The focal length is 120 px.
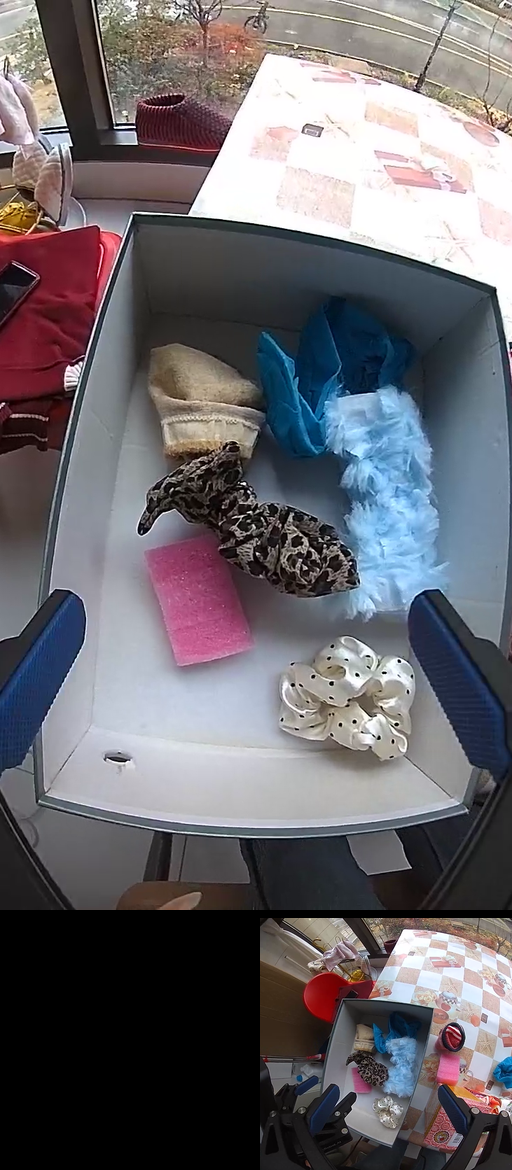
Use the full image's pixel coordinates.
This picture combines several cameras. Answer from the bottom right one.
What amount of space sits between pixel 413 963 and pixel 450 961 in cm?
12.4

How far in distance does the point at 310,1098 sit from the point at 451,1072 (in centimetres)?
110.4

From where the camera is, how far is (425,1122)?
6.60 inches

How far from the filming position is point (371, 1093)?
30.3 centimetres

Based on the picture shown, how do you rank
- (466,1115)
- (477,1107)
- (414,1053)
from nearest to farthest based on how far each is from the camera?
(466,1115)
(477,1107)
(414,1053)

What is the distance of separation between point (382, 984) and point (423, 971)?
0.14 meters

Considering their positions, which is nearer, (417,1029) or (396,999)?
(417,1029)

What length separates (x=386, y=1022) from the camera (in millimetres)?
320

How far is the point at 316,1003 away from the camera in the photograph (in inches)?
23.19

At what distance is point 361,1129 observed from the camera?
218mm

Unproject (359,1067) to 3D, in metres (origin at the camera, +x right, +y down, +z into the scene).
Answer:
(-0.059, 0.052, 0.259)

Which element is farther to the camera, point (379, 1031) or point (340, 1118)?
point (379, 1031)

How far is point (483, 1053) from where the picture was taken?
227mm

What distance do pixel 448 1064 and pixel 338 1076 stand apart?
0.914ft

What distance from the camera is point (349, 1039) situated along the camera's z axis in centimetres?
32.4

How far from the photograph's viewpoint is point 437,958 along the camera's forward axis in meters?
0.29

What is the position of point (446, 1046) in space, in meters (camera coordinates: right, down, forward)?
(0.121, 0.005, 0.221)
